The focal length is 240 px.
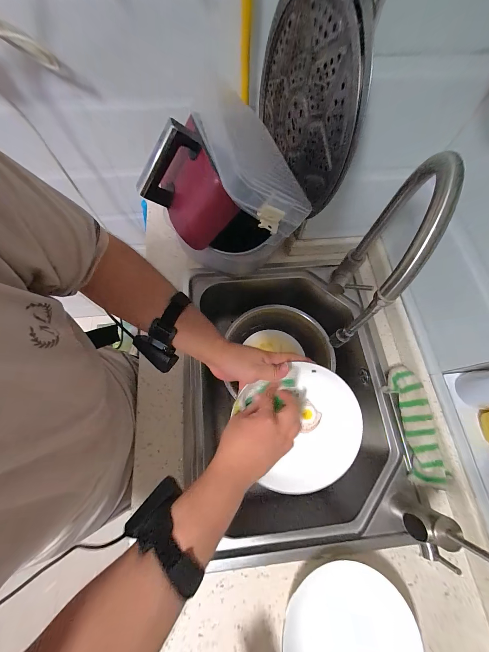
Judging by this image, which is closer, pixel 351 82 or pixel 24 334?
pixel 24 334

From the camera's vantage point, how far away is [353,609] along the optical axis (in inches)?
17.01

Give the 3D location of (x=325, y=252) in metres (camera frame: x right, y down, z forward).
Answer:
(0.216, -0.195, 0.644)

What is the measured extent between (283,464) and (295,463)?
0.067 ft

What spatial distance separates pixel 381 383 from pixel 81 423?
547mm

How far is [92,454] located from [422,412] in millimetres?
565

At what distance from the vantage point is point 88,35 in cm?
44.7

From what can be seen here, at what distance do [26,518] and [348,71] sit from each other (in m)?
0.583

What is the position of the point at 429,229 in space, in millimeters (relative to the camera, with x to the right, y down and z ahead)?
(195, -102, 256)

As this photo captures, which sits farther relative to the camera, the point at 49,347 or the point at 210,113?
the point at 210,113

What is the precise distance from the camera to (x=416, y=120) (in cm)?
37.7

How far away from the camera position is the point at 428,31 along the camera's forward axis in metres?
0.287

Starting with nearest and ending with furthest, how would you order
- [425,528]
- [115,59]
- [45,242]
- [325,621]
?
1. [45,242]
2. [425,528]
3. [325,621]
4. [115,59]

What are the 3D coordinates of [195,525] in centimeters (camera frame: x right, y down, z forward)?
(-5.0, 20.6, 25.1)

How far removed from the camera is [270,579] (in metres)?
0.408

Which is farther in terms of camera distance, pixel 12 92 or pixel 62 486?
pixel 12 92

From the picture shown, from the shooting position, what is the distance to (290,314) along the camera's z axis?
0.695m

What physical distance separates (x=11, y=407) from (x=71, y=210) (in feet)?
0.704

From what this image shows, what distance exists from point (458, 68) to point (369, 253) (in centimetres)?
34.2

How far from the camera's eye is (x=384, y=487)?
0.473m

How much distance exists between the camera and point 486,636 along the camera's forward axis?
15.42 inches

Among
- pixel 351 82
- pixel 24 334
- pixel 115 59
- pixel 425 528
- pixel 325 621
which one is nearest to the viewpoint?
pixel 24 334

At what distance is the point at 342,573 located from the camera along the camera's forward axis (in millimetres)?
474
